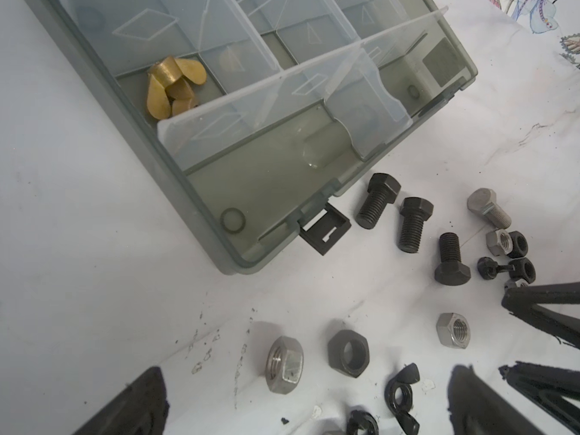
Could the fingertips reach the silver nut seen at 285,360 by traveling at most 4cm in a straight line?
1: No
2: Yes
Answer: 1: No
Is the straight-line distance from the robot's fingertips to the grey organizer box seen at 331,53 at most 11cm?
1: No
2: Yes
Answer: 1: No
